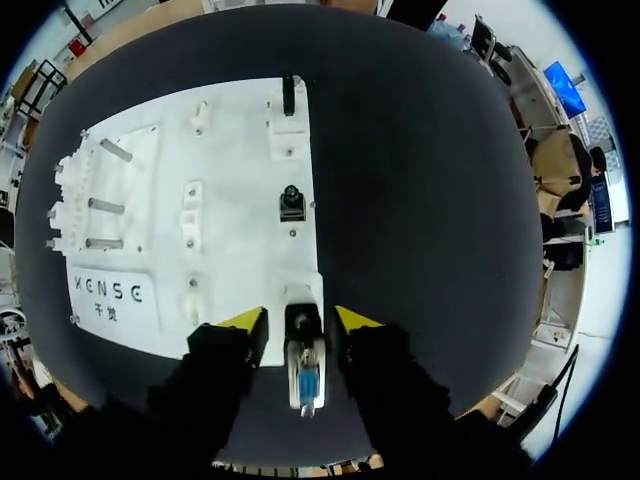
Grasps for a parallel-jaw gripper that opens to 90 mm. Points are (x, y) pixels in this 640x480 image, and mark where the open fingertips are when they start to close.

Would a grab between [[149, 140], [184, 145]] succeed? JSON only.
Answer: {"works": false, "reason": "misses"}

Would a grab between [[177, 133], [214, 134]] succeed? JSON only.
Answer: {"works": false, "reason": "slips"}

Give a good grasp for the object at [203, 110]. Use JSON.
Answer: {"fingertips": [[188, 113], [221, 116]]}

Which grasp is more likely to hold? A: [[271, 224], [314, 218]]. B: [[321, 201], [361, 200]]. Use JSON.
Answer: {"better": "A", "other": "misses"}

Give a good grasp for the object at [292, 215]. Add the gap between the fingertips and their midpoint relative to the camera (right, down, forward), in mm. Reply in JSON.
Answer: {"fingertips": [[265, 207], [318, 208]], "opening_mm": 38, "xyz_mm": [-12, -19, 150]}

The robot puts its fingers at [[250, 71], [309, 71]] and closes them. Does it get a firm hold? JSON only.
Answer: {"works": false, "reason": "misses"}

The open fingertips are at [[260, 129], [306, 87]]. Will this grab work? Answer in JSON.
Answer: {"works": true}

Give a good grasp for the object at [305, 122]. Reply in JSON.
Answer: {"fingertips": [[253, 107], [322, 107]]}

